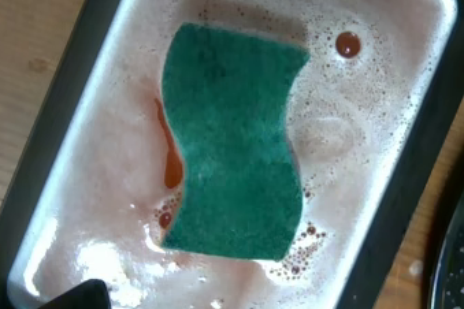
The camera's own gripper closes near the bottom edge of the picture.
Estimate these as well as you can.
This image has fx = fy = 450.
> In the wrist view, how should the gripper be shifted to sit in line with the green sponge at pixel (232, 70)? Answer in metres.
0.031 m left / 0.010 m up
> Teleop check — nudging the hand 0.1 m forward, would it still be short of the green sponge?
yes
